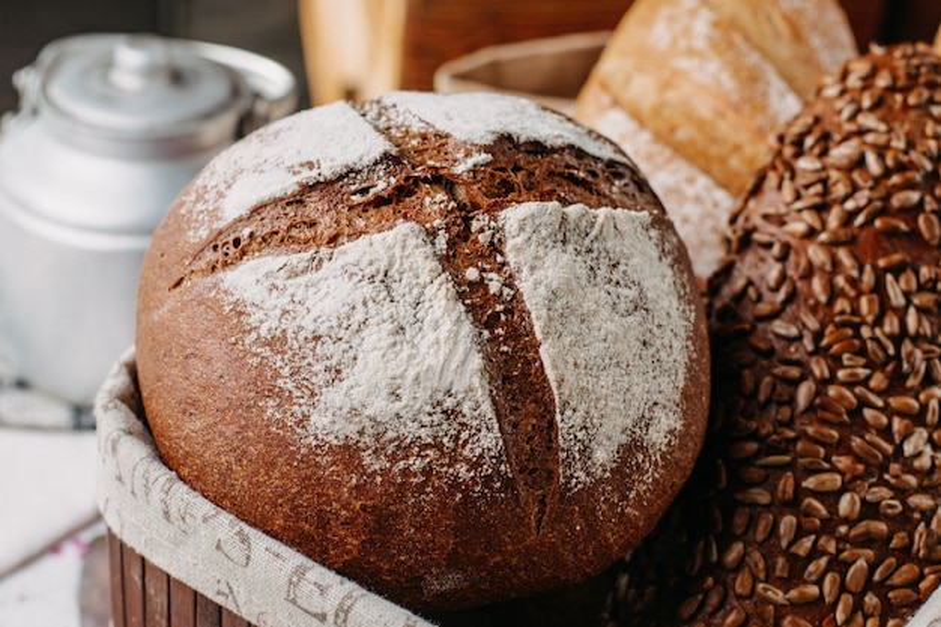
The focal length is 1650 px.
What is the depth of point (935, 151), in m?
0.658
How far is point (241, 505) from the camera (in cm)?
55.0
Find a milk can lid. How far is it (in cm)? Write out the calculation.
Position in the image: (137, 87)
Endpoints: (39, 84), (244, 90)
Size in pixels = √((244 − 39)² + (90 − 84)²) = 205 px
Physical size ≈ 9.9 cm
Depth = focal length × physical size / size in pixels = 1650 × 9.9 / 205 = 79.7 cm
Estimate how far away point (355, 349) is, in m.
0.535
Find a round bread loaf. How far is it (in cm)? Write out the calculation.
Position in the image: (426, 345)
Endpoints: (146, 272), (705, 417)
Size in pixels = √((705 − 146)² + (417 − 272)²) = 577 px
Physical size ≈ 19.2 cm
Depth = focal length × physical size / size in pixels = 1650 × 19.2 / 577 = 54.9 cm
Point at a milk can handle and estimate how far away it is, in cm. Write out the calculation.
Position in the image: (257, 81)
Endpoints: (182, 41), (290, 113)
Size in pixels = √((290 − 182)² + (113 − 41)²) = 130 px
Physical size ≈ 7.1 cm
Depth = focal length × physical size / size in pixels = 1650 × 7.1 / 130 = 90.1 cm
